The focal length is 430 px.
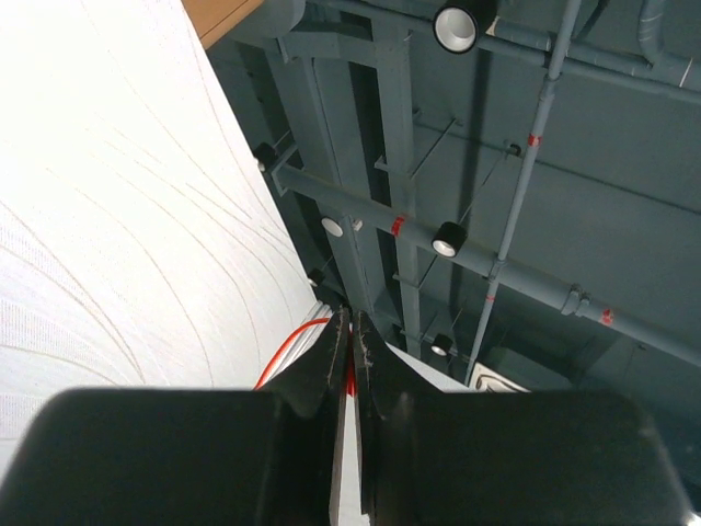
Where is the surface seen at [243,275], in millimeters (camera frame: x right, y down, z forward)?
(-171, 18, 680)

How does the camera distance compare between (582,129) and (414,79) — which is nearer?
(582,129)

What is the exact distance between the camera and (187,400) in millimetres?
34

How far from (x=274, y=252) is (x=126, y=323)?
0.268m

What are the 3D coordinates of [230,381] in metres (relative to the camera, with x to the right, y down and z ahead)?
(-0.223, 0.216, 0.786)

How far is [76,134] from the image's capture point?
374 mm

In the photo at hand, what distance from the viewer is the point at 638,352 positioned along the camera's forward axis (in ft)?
12.585

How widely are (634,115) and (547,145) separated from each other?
49.7cm

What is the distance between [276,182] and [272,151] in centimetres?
25.5

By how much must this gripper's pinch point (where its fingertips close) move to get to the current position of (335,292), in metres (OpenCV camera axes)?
(-0.207, 0.346, 5.545)

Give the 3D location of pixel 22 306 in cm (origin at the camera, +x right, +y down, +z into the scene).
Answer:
(-31.3, 4.0, 40.3)

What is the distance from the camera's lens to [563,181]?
2731mm

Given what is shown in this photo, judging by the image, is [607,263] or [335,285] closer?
[607,263]

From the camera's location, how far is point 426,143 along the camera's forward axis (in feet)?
10.551

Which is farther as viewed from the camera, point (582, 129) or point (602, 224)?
point (602, 224)

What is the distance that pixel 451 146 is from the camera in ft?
10.222

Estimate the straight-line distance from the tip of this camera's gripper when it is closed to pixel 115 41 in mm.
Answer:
363

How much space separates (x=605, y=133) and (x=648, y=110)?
240 millimetres

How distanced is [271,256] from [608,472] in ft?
2.340

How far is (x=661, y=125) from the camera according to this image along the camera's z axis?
2.145m

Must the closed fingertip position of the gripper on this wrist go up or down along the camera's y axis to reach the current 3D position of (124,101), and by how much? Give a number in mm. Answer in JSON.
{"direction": "up", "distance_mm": 170}

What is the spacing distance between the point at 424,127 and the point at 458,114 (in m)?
0.308

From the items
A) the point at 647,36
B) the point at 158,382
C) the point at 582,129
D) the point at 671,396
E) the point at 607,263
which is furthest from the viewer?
the point at 671,396

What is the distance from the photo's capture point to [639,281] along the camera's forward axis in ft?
10.026

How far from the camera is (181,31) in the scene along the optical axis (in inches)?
16.25

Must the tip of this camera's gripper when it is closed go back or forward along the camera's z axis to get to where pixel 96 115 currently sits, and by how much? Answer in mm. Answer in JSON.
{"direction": "forward", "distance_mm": 232}

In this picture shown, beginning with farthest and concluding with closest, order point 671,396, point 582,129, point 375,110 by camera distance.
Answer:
1. point 671,396
2. point 375,110
3. point 582,129
